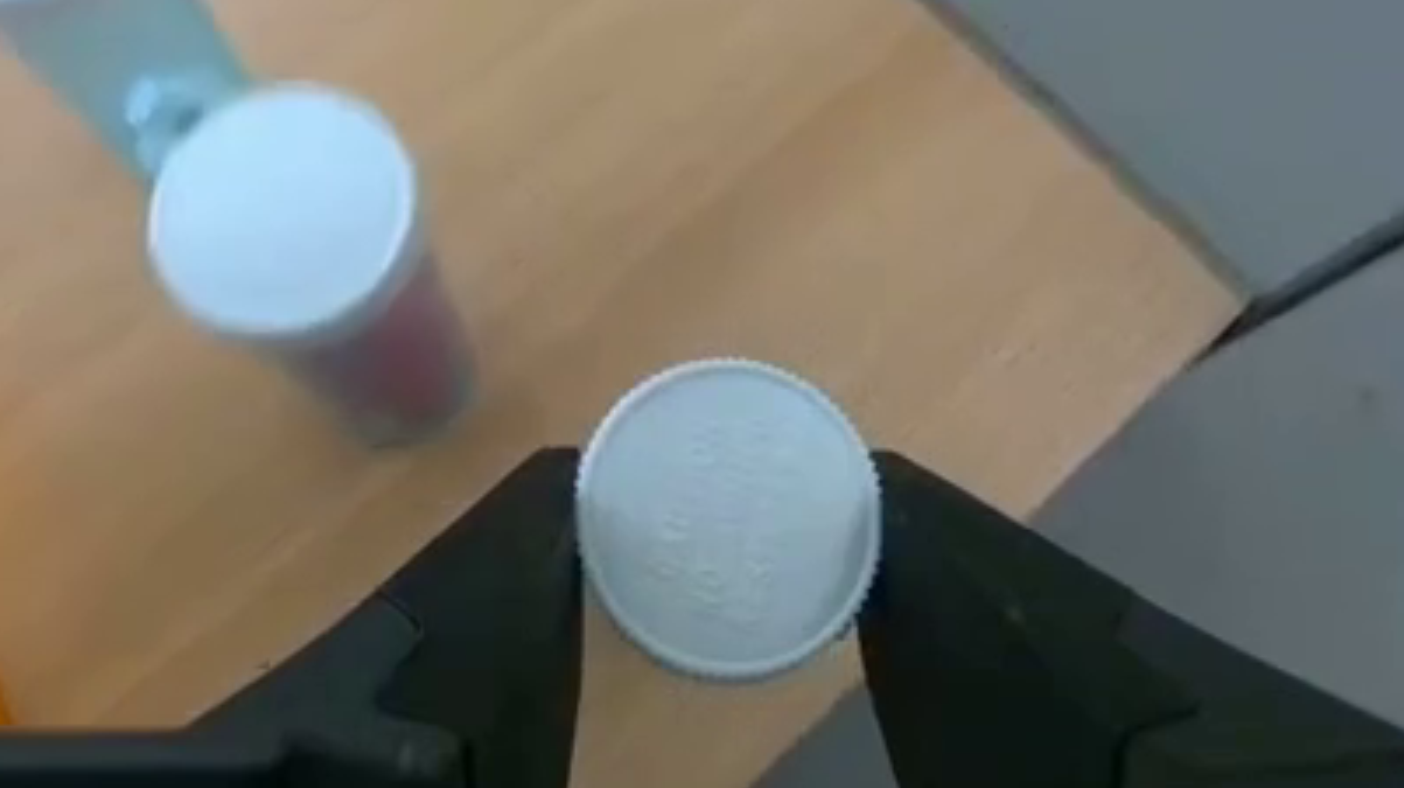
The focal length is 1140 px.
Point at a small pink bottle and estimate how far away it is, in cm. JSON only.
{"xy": [730, 520], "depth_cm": 9.5}
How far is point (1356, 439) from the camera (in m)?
0.21
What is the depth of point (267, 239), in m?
0.11
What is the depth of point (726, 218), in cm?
17.8
